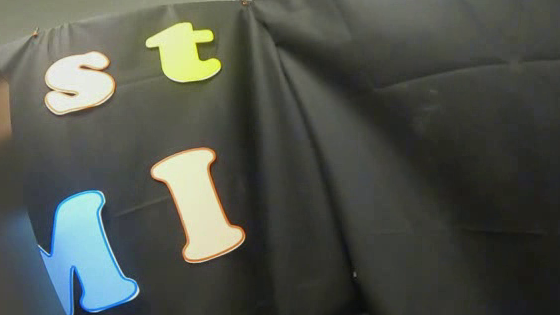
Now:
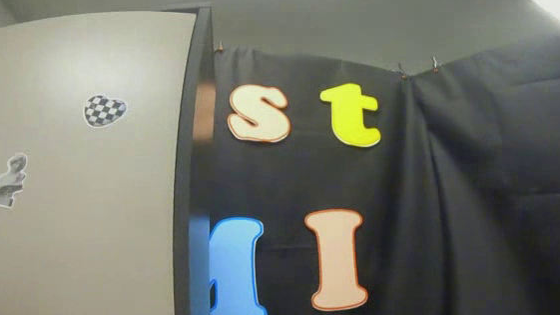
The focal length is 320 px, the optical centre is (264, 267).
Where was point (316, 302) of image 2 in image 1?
[188, 256]
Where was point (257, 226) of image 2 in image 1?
[96, 197]
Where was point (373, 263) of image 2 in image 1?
[242, 196]
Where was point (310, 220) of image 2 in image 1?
[156, 171]
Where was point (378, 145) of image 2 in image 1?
[220, 74]
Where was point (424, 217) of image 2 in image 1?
[286, 135]
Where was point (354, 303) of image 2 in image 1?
[231, 245]
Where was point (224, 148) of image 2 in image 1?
[42, 131]
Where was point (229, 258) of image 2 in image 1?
[78, 239]
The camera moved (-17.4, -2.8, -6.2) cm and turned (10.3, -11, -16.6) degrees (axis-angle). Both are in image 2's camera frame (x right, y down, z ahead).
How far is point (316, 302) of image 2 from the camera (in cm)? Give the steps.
Match in image 1: (188, 256)
Lens distortion: small
With the camera's turn undone = (188, 256) rotated by (-10.3, 11, 16.6) degrees = (248, 301)
Parallax in x = 248 - 316 = -68 px
Pixels from centre = 248 - 264 = -16 px
Depth = (focal length * move right - pixels from centre * move ahead) / parallax = (320 * (-17.4) - (-16) * (-6.2)) / (-68) = (-5568 - 99.2) / (-68) = -5667.2 / (-68) = 83.3 cm
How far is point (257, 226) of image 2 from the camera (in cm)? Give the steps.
Match in image 1: (96, 197)
Lens distortion: too large to triangulate
Estimated depth ~ 77.2 cm
